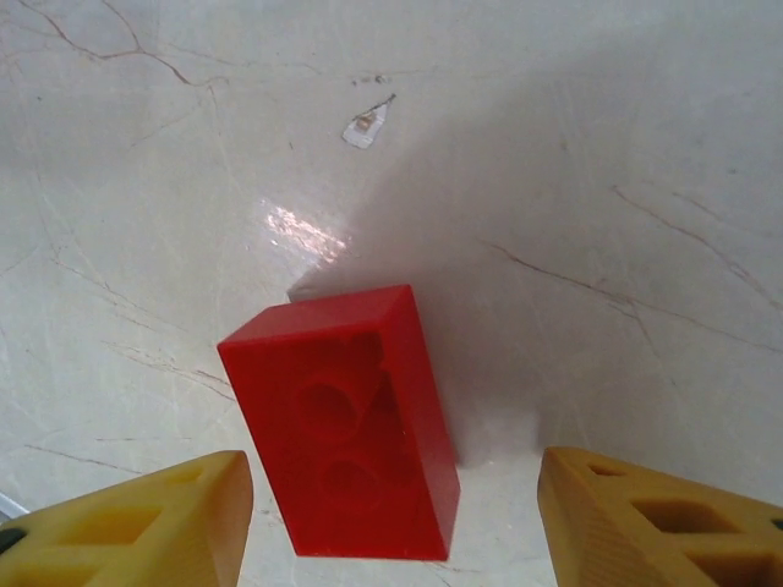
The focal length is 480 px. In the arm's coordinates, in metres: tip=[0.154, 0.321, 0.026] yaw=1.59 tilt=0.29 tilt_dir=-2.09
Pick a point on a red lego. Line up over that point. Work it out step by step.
Red lego: at (349, 416)
Going straight down, the gripper lands at: (393, 476)
Error right in the picture ≈ -0.007 m
Error up in the picture ≈ 0.016 m
Picture right, in the arm's axes = (cos(yaw), sin(yaw)) = (cos(1.59), sin(1.59)) = (-0.019, 1.000)
Picture up, in the arm's axes = (-sin(yaw), cos(yaw)) = (-1.000, -0.019)
Move = error right × picture right + error up × picture up = -0.007 × (-0.019, 1.000) + 0.016 × (-1.000, -0.019) = (-0.016, -0.007) m
Target = tip + move = (0.154, 0.321) + (-0.016, -0.007) = (0.138, 0.314) m
Length of the move = √((-0.016)² + (-0.007)²) = 0.017 m
Lined up already (within 0.02 m)? 0.017 < 0.02, so yes
